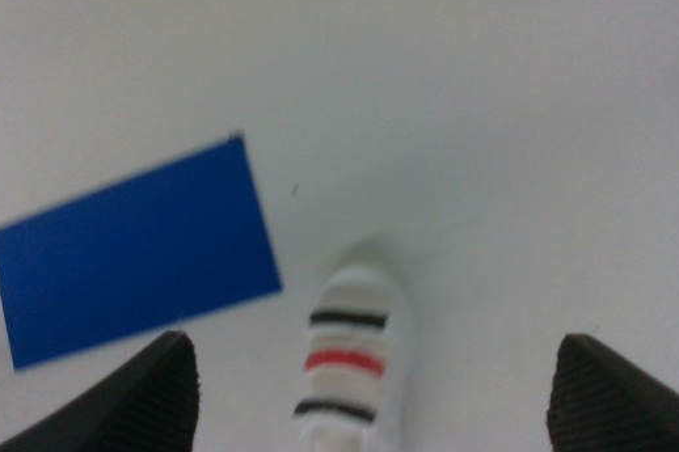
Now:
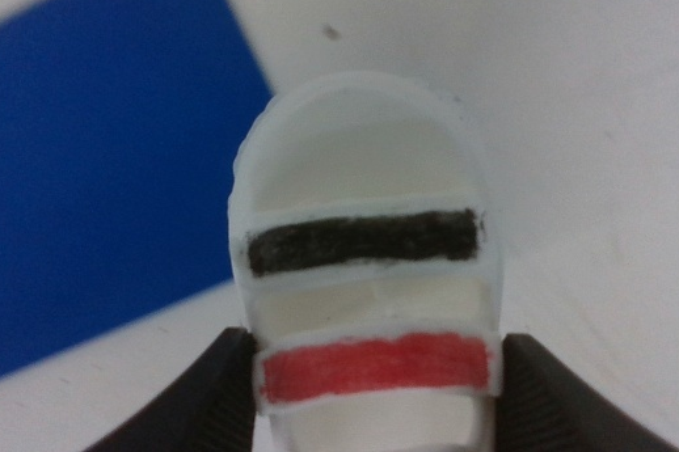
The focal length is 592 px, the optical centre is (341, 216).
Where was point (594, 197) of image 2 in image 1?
[440, 283]
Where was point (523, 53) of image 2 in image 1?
[406, 195]
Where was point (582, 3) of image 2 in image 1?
[438, 173]
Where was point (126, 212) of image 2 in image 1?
[192, 253]
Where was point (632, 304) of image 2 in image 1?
[461, 356]
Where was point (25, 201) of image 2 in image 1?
[146, 240]
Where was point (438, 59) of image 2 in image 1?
[362, 193]
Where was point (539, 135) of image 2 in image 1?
[412, 242]
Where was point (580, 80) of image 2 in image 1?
[435, 214]
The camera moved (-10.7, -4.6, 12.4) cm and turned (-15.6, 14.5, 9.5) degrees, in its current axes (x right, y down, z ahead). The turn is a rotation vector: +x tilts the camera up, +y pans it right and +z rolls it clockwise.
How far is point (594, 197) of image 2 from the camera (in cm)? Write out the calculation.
In image 1: (440, 283)
Lens distortion: small
With the camera's turn undone = (440, 283) rotated by (15.6, -14.5, -9.5) degrees = (285, 116)
Disparity in x = 285 - 594 = -309 px
Pixels from centre = 285 - 341 = -56 px
Depth = (focal length × move right - pixels from centre × move ahead) / disparity = (592 × (-10.7) - (-56) × 12.4) / (-309) = (-6334.4 - (-694.4)) / (-309) = -5640 / (-309) = 18.3 cm
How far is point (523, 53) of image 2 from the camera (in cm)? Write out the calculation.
In image 1: (406, 195)
Lens distortion: small
With the camera's turn undone = (406, 195) rotated by (15.6, -14.5, -9.5) degrees = (236, 29)
Disparity in x = 236 - 523 = -287 px
Pixels from centre = 236 - 341 = -105 px
Depth = (focal length × move right - pixels from centre × move ahead) / disparity = (592 × (-10.7) - (-105) × 12.4) / (-287) = (-6334.4 - (-1302)) / (-287) = -5032.4 / (-287) = 17.5 cm
